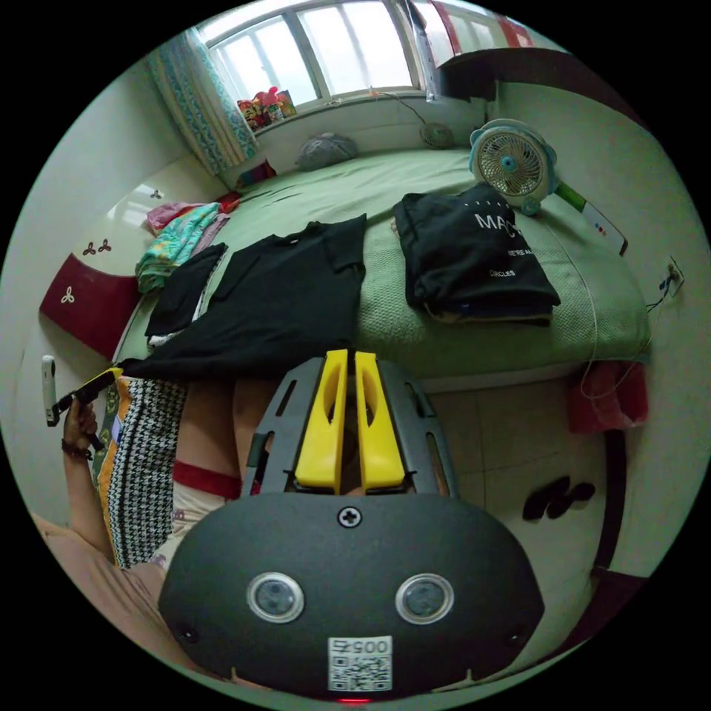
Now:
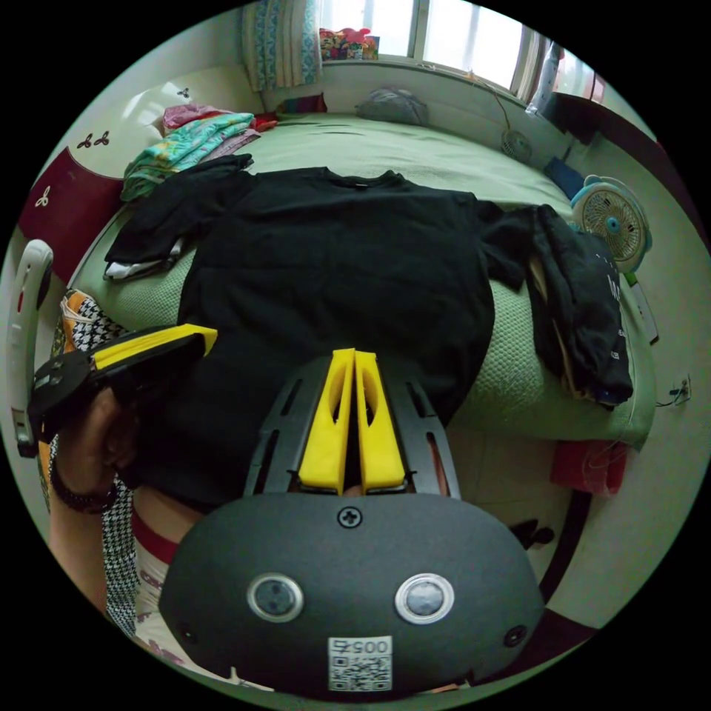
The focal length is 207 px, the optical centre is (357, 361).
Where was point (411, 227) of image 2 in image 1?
[321, 259]
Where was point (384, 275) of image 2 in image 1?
[303, 296]
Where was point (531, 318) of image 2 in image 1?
[409, 281]
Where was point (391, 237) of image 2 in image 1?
[309, 271]
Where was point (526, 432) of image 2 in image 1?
[438, 365]
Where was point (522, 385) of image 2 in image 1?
[406, 328]
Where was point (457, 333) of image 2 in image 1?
[343, 312]
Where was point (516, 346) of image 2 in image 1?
[393, 304]
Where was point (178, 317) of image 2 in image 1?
[207, 352]
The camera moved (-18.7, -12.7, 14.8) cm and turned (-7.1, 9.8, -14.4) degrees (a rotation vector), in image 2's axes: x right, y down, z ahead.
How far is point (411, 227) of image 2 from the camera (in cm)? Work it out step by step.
Match in image 1: (321, 259)
Lens distortion: too large to triangulate
Estimated depth ≈ 29.5 cm
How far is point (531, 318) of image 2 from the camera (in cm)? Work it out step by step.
Match in image 1: (409, 281)
Lens distortion: too large to triangulate
Estimated depth ≈ 25.2 cm
